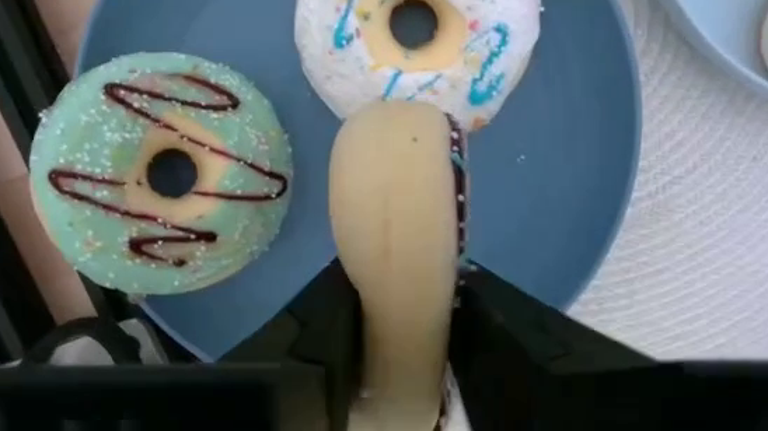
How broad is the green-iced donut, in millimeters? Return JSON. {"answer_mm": 83}
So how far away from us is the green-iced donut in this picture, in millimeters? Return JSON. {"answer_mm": 149}
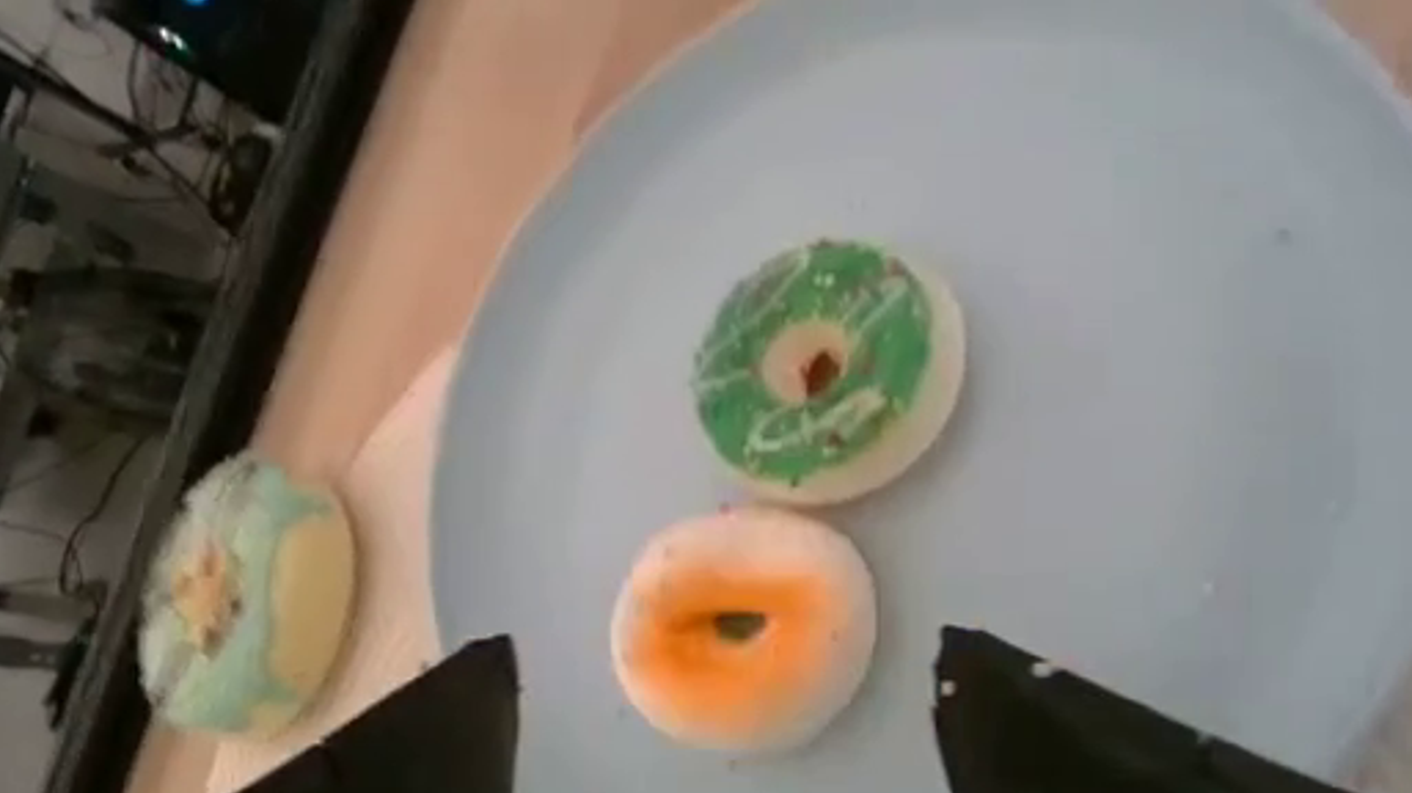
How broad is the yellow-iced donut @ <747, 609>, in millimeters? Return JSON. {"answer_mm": 49}
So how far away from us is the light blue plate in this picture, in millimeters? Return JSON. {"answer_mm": 136}
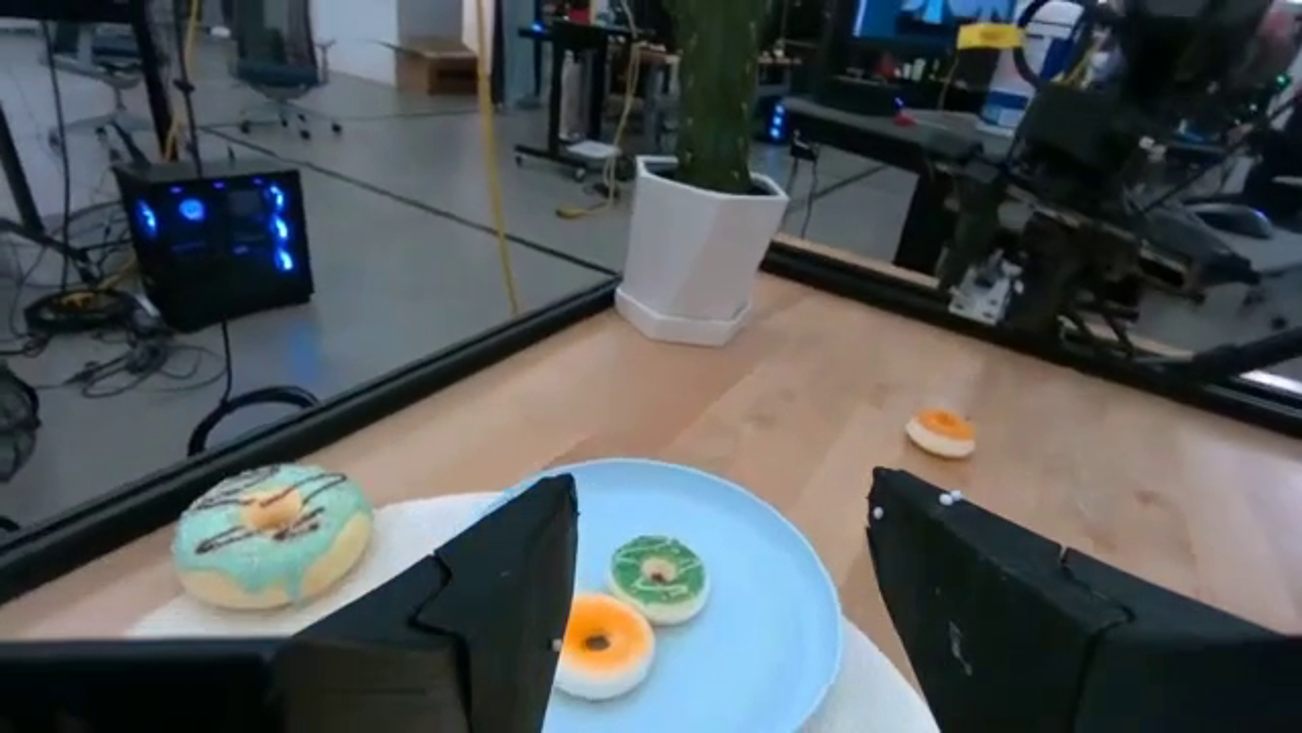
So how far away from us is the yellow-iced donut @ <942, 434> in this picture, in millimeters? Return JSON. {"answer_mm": 483}
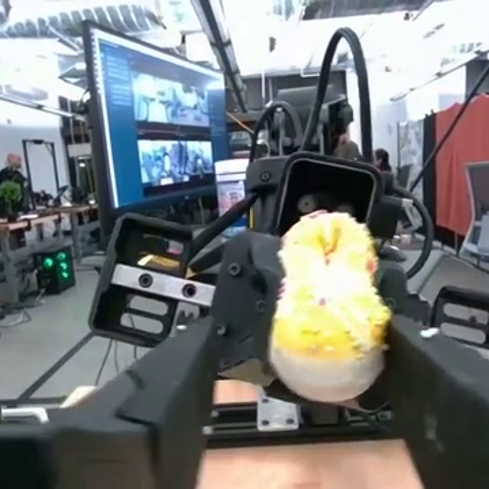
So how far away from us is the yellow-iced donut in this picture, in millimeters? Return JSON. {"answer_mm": 96}
